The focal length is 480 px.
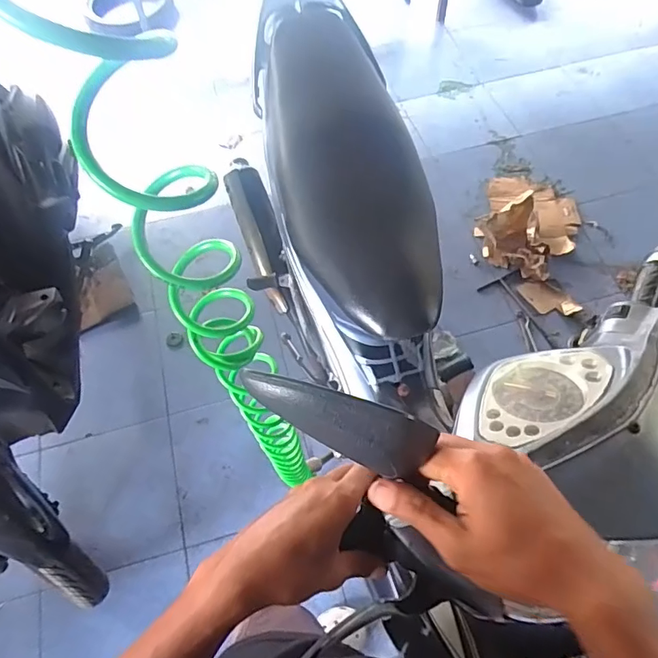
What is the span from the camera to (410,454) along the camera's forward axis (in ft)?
1.062

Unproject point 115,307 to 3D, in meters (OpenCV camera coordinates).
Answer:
(-0.843, -0.086, 1.912)

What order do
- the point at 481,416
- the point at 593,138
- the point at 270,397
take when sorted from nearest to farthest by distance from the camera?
the point at 270,397 → the point at 481,416 → the point at 593,138

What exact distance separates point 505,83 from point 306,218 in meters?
1.911

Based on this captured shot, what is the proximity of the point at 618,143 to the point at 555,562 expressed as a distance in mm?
2257

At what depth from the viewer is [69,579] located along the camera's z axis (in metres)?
1.070

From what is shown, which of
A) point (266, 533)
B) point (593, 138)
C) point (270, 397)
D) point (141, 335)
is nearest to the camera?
point (270, 397)

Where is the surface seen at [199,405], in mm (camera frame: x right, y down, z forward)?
(-443, 261, 1662)

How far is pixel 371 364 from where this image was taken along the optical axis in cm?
106.8

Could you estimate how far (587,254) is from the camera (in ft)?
6.012

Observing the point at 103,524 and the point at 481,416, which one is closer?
the point at 481,416

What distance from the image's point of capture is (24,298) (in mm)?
1299

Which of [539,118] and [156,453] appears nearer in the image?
[156,453]

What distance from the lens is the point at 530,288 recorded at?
1.793 m

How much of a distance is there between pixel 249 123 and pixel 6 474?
1793 millimetres

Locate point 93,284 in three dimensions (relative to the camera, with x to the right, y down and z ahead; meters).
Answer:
(-0.897, -0.170, 1.844)

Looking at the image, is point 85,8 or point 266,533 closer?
point 266,533

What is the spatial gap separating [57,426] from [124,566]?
0.464m

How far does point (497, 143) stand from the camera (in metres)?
2.129

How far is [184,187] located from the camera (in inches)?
77.63

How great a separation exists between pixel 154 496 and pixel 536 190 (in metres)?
1.846

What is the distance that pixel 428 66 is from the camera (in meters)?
2.408

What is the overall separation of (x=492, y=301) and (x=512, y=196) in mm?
477
